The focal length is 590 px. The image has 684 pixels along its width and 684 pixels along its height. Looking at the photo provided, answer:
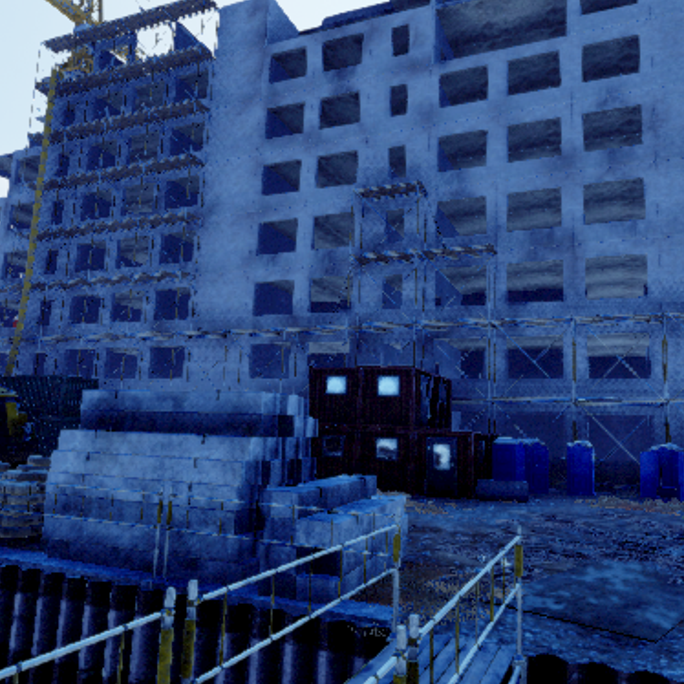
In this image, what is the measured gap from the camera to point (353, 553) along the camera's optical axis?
8674 millimetres

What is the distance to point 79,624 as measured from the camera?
931cm

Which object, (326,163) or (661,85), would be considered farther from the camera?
(326,163)

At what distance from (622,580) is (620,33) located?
3087 cm

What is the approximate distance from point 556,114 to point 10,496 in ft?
101

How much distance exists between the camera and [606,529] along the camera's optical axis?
16.9 metres

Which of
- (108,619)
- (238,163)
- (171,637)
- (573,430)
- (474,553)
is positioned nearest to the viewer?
(171,637)

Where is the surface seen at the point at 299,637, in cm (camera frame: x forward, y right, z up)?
(764, -54, -384)

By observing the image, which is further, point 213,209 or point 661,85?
point 213,209

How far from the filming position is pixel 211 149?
41397mm

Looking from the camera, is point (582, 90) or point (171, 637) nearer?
point (171, 637)

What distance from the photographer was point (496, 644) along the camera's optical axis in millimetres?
6789

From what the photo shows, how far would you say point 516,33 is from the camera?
3727cm

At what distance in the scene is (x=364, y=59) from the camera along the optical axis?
1464 inches

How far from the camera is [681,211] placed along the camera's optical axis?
27.9m

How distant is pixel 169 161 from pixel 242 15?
1184 centimetres

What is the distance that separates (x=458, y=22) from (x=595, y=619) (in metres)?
37.9

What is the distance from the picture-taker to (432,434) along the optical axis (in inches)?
921

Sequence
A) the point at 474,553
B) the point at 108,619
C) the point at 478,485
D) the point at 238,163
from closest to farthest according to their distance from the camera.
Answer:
the point at 108,619 → the point at 474,553 → the point at 478,485 → the point at 238,163

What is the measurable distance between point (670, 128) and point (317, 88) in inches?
841

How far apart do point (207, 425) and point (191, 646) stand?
6834 millimetres

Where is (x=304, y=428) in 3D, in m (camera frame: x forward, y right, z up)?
(10.79, -0.66, -1.59)

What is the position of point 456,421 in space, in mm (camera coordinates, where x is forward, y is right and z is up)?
(38045, 7584, -5213)
